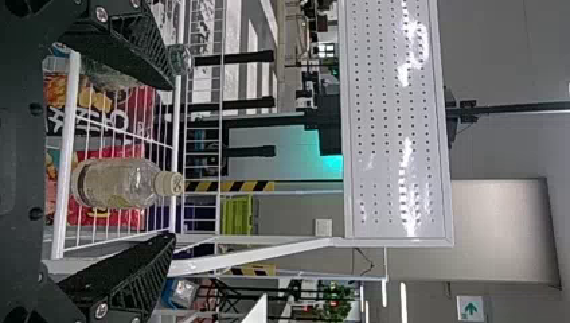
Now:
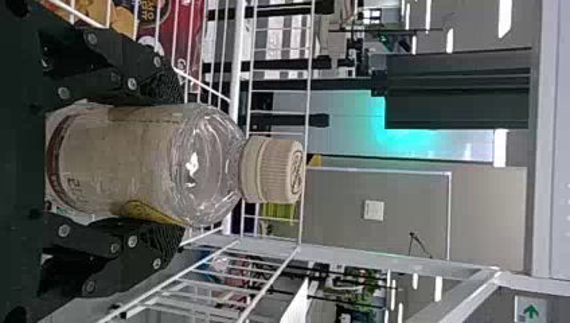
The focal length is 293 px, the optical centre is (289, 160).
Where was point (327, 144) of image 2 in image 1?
[280, 171]
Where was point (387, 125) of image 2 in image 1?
[322, 153]
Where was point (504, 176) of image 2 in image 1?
hidden
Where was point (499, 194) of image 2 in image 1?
hidden
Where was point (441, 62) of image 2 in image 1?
hidden
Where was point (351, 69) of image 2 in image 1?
[309, 99]
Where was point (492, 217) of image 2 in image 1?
hidden
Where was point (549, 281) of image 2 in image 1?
[353, 240]
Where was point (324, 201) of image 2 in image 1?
[279, 222]
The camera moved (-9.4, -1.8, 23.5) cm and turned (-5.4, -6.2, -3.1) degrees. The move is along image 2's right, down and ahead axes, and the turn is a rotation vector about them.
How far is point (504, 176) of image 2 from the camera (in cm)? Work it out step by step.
Match in image 1: hidden, so can't triangulate
Depth by eye ≈ 173.3 cm
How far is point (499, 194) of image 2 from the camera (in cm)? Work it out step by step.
Match in image 1: hidden, so can't triangulate
Depth by eye ≈ 173.4 cm
